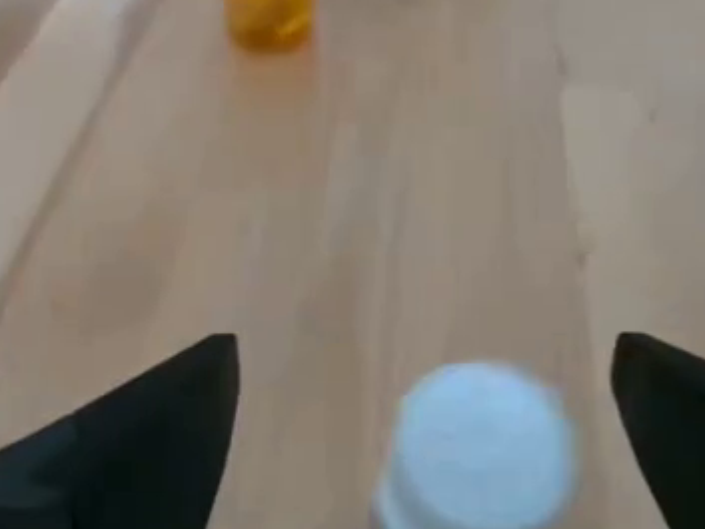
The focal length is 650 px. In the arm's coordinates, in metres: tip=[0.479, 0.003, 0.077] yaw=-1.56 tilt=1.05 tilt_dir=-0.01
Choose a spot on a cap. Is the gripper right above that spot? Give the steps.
Cap: pixel (476, 484)
Where the gripper would land: (415, 396)
Gap right in the image ≈ 0.010 m
Gap up in the image ≈ -0.016 m
Image right, in the arm's axes = (cos(yaw), sin(yaw)) = (cos(-1.56), sin(-1.56)) = (0.011, -1.000)
Image up, in the arm's axes = (-sin(yaw), cos(yaw)) = (1.000, 0.011)
Move = gap right · image right + gap up · image up = 0.010 · (0.011, -1.000) + (-0.016) · (1.000, 0.011) = (-0.016, -0.010) m
Target = tip + move = (0.479, 0.003) + (-0.016, -0.010) = (0.463, -0.007) m
Length of the move = √((-0.016)² + (-0.010)²) = 0.019 m
Lined up (within 0.02 m)? 0.019 < 0.02, so yes
